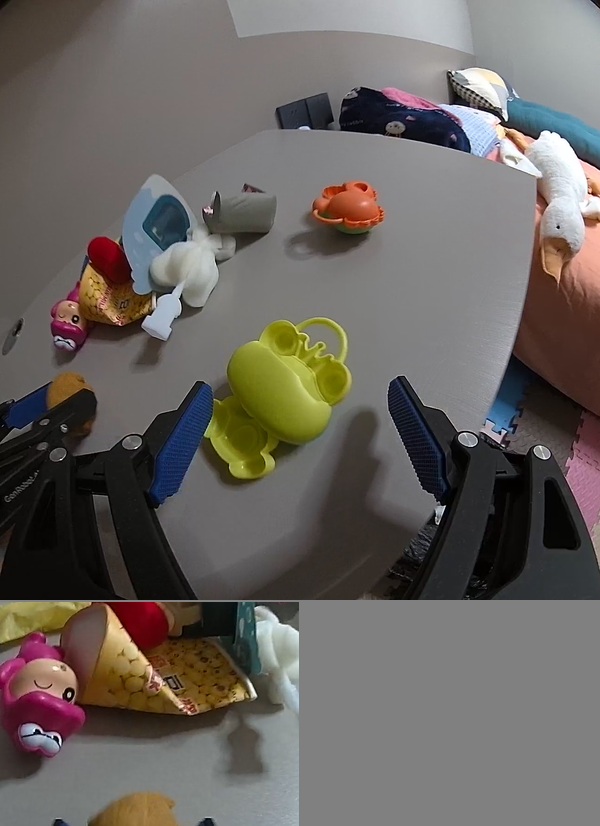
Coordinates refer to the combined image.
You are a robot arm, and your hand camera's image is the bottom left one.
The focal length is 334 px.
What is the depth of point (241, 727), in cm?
16.7
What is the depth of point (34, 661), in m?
0.136
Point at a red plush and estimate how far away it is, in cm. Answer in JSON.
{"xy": [128, 605], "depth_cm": 14.9}
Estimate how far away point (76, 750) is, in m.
0.156
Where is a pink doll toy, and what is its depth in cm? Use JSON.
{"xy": [37, 707], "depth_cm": 12.8}
